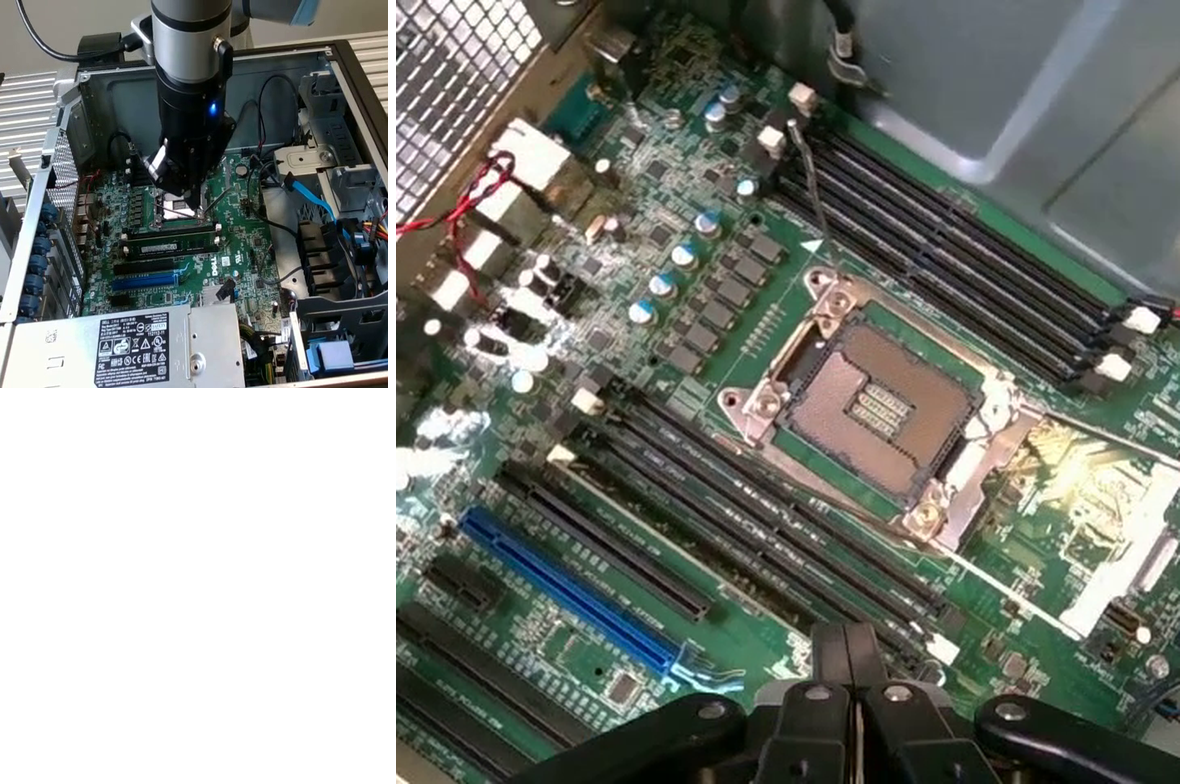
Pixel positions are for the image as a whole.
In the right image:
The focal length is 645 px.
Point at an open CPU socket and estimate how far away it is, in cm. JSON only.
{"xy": [869, 399], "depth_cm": 23.9}
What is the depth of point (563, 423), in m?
0.218
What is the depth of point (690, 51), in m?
0.255
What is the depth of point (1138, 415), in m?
0.240
